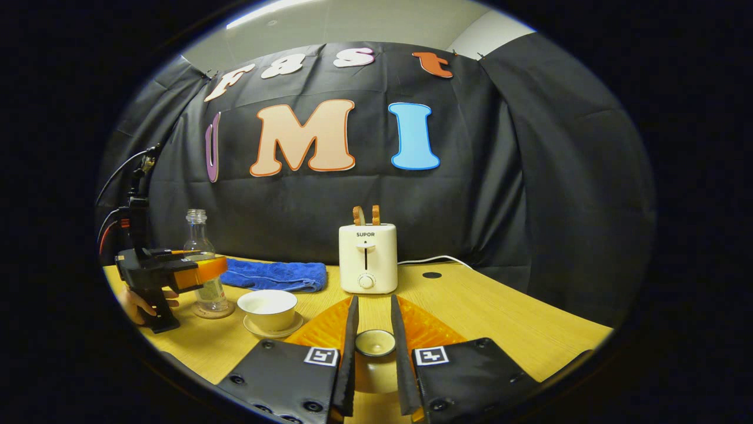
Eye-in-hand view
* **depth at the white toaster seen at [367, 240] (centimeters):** 38.7
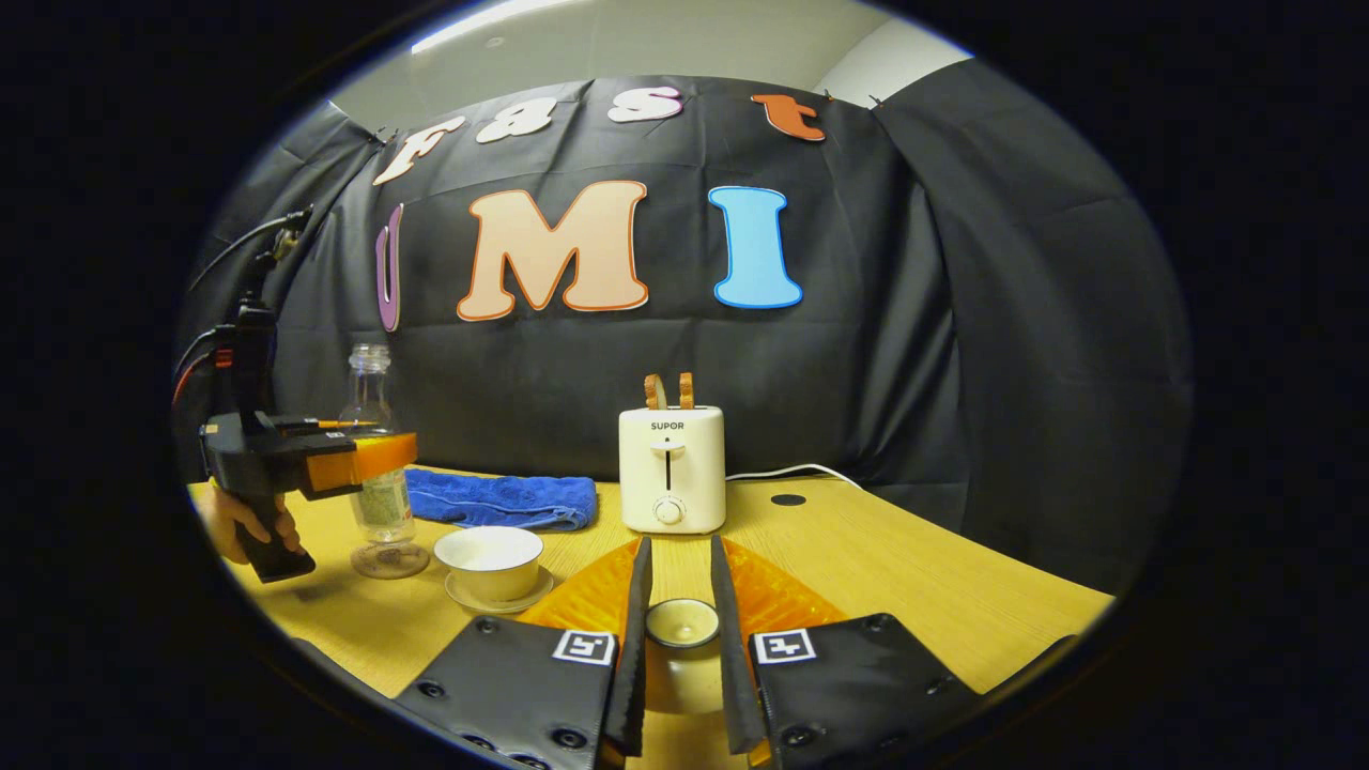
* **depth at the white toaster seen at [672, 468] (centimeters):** 38.7
